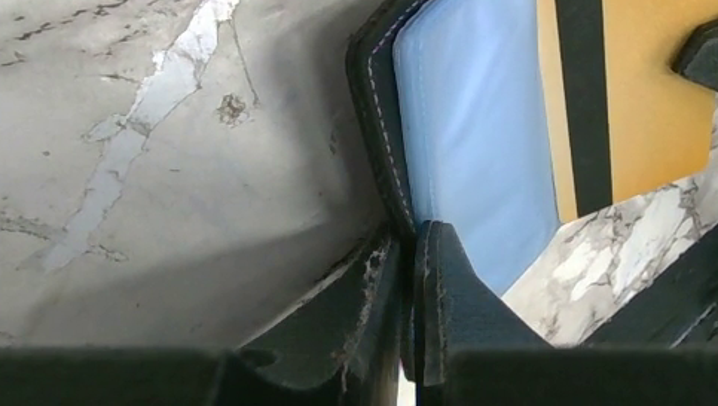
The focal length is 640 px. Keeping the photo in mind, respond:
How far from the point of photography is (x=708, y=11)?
0.532 ft

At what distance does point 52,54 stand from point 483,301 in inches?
2.84

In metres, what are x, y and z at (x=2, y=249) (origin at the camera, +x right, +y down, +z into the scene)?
(-0.053, 0.007, 0.105)

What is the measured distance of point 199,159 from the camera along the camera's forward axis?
11.9 cm

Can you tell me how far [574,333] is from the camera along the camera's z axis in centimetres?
25.4

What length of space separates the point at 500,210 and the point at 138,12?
10.0 cm

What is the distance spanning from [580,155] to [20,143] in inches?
5.41

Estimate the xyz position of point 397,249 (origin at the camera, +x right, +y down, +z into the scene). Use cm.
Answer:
(0.8, 0.9, 13.1)

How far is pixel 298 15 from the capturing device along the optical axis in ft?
0.391

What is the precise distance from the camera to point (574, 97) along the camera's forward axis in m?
0.167

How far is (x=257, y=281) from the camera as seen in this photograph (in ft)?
0.456

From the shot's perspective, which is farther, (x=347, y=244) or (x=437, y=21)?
(x=347, y=244)

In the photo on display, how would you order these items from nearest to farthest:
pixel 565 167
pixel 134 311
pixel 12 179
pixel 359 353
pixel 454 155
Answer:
pixel 359 353
pixel 12 179
pixel 134 311
pixel 454 155
pixel 565 167

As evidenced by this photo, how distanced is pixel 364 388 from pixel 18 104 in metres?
0.066

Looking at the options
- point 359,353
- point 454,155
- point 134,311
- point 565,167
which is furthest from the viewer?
point 565,167

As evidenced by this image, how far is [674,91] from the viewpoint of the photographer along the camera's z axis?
0.176 m

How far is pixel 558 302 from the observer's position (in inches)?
9.17

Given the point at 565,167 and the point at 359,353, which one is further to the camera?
the point at 565,167

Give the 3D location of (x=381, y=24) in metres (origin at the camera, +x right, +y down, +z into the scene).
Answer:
(0.005, -0.035, 0.123)

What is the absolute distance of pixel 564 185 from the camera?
18.2cm

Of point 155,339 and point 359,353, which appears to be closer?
point 359,353

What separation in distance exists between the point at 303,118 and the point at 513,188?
65 millimetres

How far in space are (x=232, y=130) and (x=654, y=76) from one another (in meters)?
0.119
